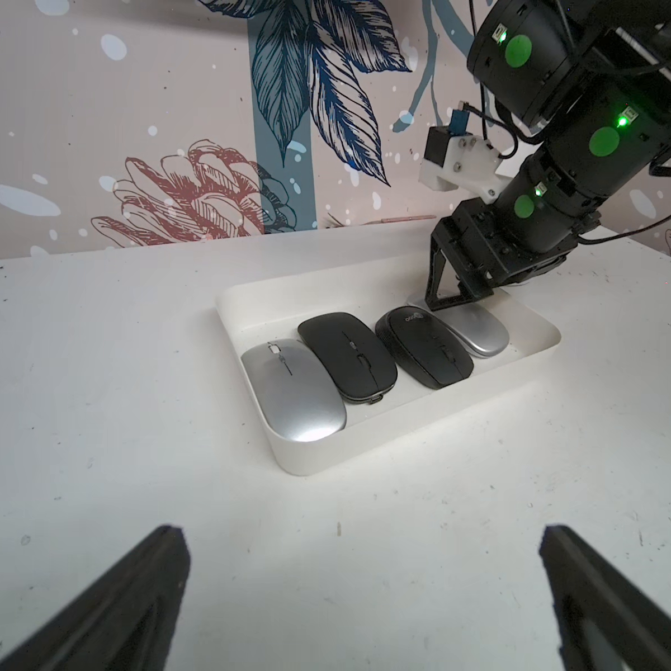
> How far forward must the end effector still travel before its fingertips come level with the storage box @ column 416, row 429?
162 millimeters.
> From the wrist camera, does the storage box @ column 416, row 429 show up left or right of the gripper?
Right.
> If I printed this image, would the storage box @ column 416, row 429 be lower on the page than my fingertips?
No.
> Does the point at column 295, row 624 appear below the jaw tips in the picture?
Yes.
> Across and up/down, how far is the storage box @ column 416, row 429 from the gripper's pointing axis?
Right by 38 millimeters; down by 107 millimeters.
